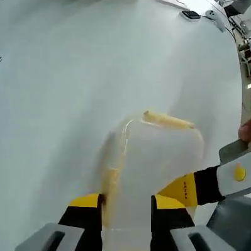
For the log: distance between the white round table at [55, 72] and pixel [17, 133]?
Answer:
Roughly 11.5 centimetres.
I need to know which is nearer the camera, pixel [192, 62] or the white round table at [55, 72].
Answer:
That would be the white round table at [55, 72].
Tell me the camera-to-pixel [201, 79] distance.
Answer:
That's 25.3 centimetres.
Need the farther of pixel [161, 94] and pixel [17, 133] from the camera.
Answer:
Pixel [161, 94] is more distant.
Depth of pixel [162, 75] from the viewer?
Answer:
22.9 centimetres.
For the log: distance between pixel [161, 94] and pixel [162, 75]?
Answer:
Around 3.9 centimetres, point to point.
